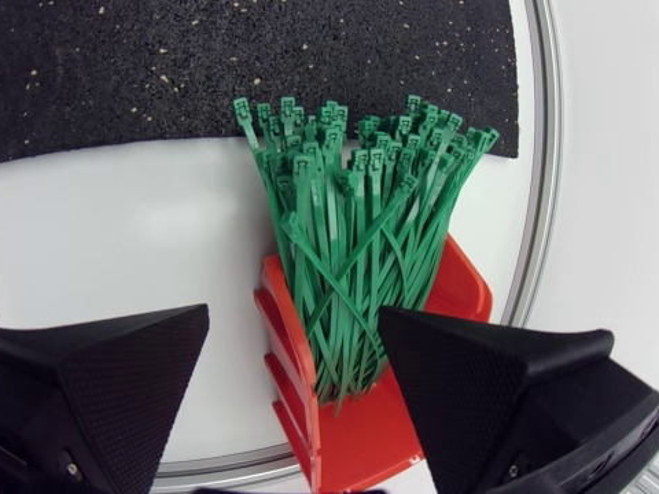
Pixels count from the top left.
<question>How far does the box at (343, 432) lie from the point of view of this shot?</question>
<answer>27.3 cm or so.</answer>
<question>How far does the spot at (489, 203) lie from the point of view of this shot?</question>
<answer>35.7 cm or so.</answer>
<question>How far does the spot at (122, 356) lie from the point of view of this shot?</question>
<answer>5.8 cm or so.</answer>
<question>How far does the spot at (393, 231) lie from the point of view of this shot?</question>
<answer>19.0 cm or so.</answer>
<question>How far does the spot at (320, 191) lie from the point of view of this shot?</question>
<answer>15.8 cm or so.</answer>
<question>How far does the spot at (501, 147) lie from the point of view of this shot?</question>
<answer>32.1 cm or so.</answer>
